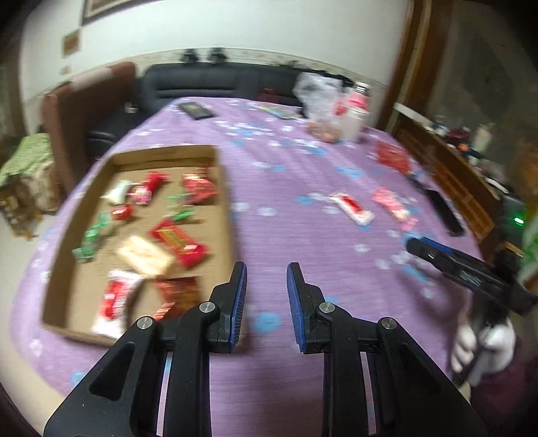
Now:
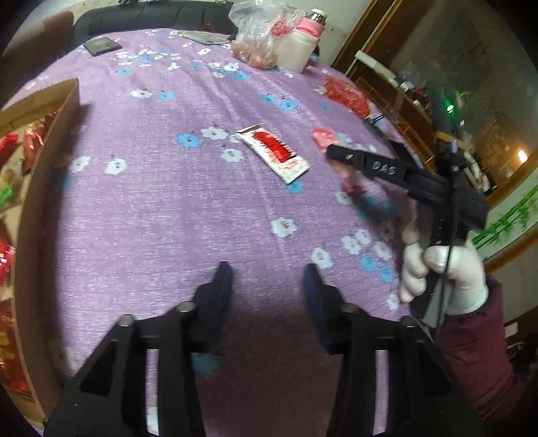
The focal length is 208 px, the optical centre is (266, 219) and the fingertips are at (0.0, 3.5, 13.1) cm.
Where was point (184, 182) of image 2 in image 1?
[309, 224]
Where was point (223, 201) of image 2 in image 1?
[331, 234]
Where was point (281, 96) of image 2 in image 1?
[350, 167]
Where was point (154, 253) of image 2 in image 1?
[303, 256]
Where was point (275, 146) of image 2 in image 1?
[354, 204]
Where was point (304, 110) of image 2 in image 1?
[366, 177]
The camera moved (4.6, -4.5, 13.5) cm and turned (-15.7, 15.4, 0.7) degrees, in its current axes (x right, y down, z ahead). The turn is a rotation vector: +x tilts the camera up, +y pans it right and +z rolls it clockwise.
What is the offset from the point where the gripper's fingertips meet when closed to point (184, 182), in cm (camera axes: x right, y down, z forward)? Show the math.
Same point in image 1: (309, 224)
Lens distortion: too large to triangulate
Depth ~ 15.1 cm
Right of the camera ~ -6.4 cm
Down from the camera ~ -2.9 cm
Offset = (right, down, depth) - fingertips = (-6.4, -2.9, 15.1) - (0.0, 3.5, 13.1) = (-6.4, -6.4, 2.0) cm
Would closing now pinch that exact spot? no
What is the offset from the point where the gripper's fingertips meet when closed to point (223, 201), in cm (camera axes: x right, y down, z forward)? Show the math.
Same point in image 1: (331, 234)
Lens distortion: too large to triangulate
Depth ~ 15.5 cm
Right of the camera = (x - centre x) * depth / focal length = (223 - 266) * 15.5 / 208 = -3.2 cm
Down from the camera = (y - centre y) * depth / focal length = (201 - 219) * 15.5 / 208 = -1.3 cm
Offset = (right, down, depth) - fingertips = (-3.2, -1.3, 15.5) - (0.0, 3.5, 13.1) = (-3.2, -4.8, 2.4) cm
Would closing now pinch that exact spot? no
